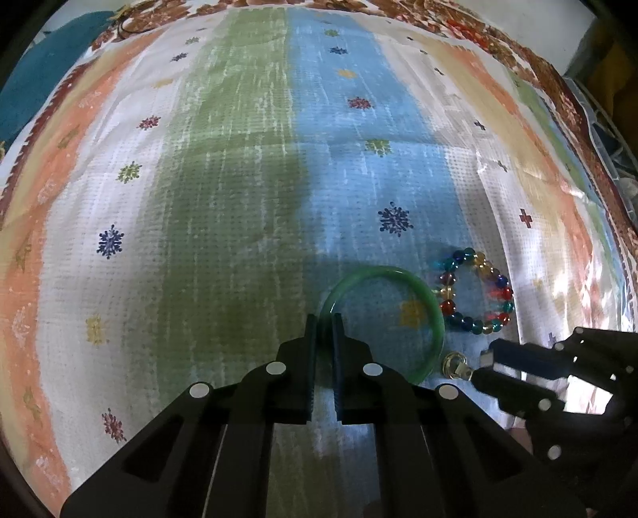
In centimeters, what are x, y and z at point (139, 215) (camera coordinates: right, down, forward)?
(-11.9, -3.1, 12.4)

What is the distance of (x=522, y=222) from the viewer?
0.17m

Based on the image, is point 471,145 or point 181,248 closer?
point 181,248

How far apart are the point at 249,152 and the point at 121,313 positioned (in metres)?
0.13

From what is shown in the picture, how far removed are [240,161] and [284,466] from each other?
18.4cm

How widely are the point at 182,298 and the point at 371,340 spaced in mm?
105

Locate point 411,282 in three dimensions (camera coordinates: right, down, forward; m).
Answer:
(0.052, 0.011, 0.140)

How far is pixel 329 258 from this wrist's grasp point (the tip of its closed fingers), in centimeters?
3.9

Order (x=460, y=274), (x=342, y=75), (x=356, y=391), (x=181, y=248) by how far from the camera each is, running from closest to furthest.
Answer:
(x=356, y=391) < (x=181, y=248) < (x=460, y=274) < (x=342, y=75)

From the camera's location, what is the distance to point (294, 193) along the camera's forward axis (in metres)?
0.14

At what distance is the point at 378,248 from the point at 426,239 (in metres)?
0.04

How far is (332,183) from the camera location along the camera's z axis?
0.493ft

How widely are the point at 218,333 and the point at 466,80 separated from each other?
0.44 metres

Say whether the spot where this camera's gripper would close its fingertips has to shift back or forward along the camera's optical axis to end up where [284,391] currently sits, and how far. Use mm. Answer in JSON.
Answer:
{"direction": "back", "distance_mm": 58}

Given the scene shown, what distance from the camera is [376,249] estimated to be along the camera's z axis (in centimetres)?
14.3

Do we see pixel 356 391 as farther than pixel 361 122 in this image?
No

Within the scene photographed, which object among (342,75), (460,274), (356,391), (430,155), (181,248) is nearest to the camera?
(356,391)

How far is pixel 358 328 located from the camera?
0.13m

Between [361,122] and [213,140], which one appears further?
[361,122]

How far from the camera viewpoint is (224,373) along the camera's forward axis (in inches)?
4.18

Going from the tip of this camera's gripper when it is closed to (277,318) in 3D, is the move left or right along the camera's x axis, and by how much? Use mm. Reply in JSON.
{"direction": "left", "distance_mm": 23}

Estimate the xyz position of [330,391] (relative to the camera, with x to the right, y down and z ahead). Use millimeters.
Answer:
(4, 66, 114)

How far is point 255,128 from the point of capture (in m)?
0.16

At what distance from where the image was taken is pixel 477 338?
0.438 feet

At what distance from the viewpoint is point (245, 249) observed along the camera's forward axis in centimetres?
13.1

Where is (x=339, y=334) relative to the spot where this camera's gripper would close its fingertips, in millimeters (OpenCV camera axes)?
(7, -4, -27)

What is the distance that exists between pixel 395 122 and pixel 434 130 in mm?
40
